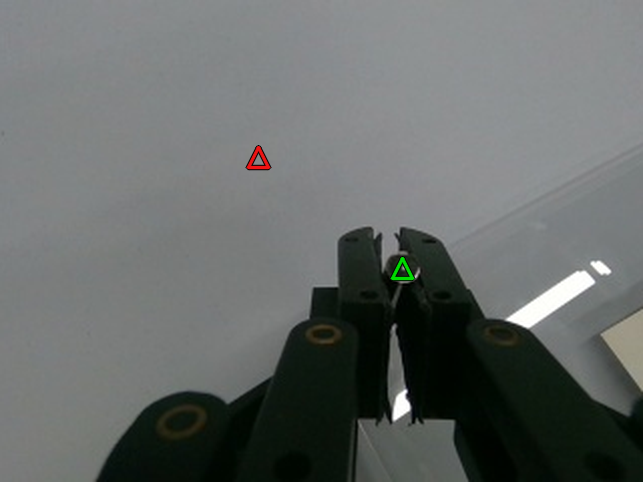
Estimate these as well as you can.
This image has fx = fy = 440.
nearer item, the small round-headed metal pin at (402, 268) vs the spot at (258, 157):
the small round-headed metal pin at (402, 268)
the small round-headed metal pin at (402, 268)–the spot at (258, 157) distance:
8.3 centimetres
